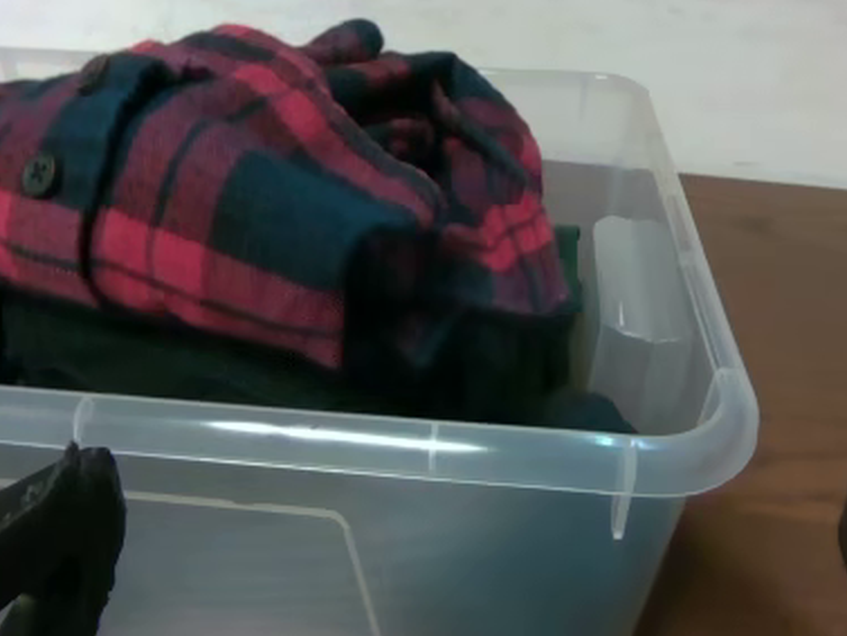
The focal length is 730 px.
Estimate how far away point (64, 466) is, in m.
0.08
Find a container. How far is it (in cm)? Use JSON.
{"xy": [376, 533], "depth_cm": 18.8}
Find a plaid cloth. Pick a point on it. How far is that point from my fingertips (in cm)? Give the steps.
Where the fingertips would meet: pixel (479, 514), depth: about 9.5 cm
Plaid cloth: pixel (241, 185), depth: about 16.4 cm
Forward = object depth - fingertip depth = 16.4 - 9.5 = 6.9 cm
Right of the fingertips: about -5.4 cm
Down from the fingertips: about -4.9 cm
Distance = sqrt(forward^2 + right^2 + down^2) = sqrt(6.9^2 + (-5.4)^2 + (-4.9)^2) = 10.0 cm
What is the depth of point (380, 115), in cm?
25.3
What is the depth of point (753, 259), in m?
0.49
